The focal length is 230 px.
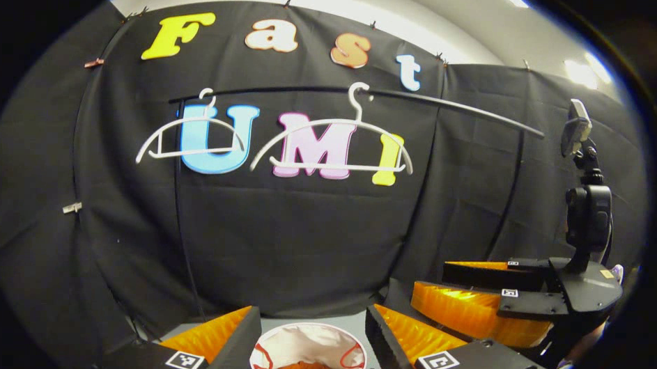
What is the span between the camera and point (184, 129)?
69.9 centimetres

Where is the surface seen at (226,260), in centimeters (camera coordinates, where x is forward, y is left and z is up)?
(90.1, 47.3, -39.6)

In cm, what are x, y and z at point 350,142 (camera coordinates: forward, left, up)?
(97.5, -9.7, 21.4)

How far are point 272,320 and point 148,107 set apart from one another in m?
1.473

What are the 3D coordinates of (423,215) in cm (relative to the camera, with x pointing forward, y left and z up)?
(116.4, -53.6, -18.6)

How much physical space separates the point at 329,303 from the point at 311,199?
0.805m

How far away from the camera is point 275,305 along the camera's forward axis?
1068 millimetres

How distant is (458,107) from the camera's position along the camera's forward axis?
32.5cm

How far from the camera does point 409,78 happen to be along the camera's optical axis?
1006 mm

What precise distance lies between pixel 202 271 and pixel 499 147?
1525 mm

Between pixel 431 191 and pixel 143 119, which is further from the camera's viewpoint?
pixel 431 191

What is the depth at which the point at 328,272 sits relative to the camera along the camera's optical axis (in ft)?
3.687

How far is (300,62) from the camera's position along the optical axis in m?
0.834

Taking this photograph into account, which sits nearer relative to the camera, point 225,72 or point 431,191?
point 225,72

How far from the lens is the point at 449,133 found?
3.387ft

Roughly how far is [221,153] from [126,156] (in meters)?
0.444

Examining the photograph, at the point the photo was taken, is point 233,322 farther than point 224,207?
No

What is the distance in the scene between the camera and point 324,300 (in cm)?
118.5

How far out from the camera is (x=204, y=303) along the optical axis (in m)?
0.921

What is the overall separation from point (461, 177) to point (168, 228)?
1413 mm

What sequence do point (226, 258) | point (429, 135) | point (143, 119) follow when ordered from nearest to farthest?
point (143, 119), point (226, 258), point (429, 135)

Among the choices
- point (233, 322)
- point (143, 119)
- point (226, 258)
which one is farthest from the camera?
point (226, 258)

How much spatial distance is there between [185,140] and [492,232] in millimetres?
1357
